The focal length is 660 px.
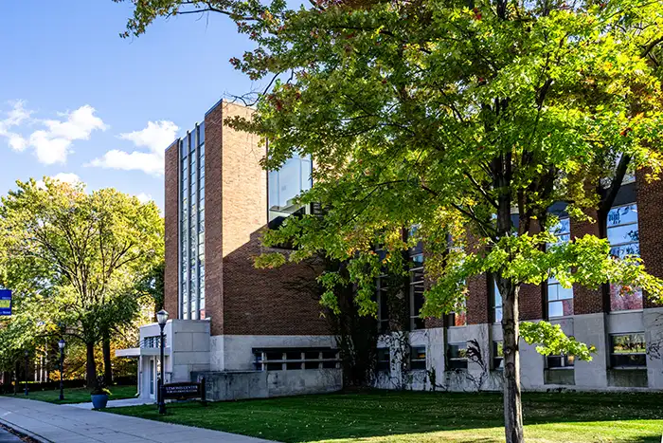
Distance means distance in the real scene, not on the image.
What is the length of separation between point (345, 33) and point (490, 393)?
67.7 feet

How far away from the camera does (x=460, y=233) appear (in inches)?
579

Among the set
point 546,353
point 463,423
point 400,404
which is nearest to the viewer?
point 546,353

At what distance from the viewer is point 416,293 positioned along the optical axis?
1341 inches

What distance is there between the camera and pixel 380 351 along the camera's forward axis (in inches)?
1409

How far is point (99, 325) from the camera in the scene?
135ft

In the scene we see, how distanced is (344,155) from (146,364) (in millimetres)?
26109

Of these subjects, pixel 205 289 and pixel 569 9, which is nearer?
pixel 569 9

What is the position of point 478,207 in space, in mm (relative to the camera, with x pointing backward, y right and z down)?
(-12430, 2792, -269)

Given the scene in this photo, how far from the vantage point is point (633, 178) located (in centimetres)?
2364

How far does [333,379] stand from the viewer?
116 feet

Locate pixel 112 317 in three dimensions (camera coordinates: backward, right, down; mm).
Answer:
(-41000, -13713, 5983)

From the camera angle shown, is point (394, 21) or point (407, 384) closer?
point (394, 21)

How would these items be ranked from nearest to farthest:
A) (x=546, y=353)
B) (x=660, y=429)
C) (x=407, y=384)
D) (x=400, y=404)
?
(x=546, y=353), (x=660, y=429), (x=400, y=404), (x=407, y=384)

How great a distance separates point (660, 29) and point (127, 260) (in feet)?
141

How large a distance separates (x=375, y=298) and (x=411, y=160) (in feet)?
81.6

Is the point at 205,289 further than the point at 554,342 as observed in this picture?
Yes

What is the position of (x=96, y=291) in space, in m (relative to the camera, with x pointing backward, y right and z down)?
(-43.09, -15.47, 4.61)

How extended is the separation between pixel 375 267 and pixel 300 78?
4371mm

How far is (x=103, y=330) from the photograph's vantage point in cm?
4141

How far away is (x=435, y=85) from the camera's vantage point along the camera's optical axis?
11391mm

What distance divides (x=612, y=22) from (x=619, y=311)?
16060 millimetres

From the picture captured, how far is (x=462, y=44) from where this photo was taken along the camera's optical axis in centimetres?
1031
